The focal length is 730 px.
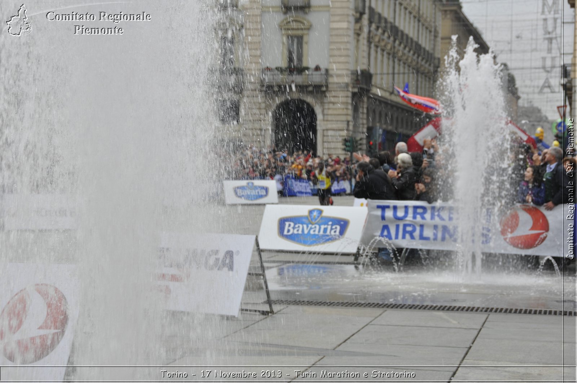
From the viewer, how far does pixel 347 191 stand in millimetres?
33156

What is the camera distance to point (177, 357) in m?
5.02

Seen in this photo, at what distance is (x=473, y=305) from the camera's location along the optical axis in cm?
741

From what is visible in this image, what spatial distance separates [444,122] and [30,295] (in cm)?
1099

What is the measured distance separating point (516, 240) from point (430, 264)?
1337 millimetres

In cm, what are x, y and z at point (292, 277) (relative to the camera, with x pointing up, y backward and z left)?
(-112, -945, -5)

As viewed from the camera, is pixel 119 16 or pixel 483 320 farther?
pixel 483 320

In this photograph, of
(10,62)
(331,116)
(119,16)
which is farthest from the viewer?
(331,116)

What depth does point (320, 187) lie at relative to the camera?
901 inches

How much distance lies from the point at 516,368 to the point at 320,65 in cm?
3930

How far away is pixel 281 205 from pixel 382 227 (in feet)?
7.01

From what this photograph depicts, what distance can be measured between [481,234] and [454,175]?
933mm

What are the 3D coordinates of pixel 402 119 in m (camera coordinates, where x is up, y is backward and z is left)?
(5.35, -54.09, -8.48)

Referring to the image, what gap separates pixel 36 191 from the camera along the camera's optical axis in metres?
13.3

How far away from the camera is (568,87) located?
4422 cm

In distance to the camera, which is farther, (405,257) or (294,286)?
(405,257)

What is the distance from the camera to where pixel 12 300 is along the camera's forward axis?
153 inches

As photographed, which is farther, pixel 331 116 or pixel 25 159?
pixel 331 116

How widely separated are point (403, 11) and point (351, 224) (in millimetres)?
42124

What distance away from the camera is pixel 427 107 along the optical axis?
28297mm

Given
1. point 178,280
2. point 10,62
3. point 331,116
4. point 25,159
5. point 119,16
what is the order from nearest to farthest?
point 119,16 < point 178,280 < point 10,62 < point 25,159 < point 331,116

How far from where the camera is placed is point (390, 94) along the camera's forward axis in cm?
5084

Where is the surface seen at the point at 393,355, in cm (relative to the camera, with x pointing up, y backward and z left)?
(-121, -537, -78)
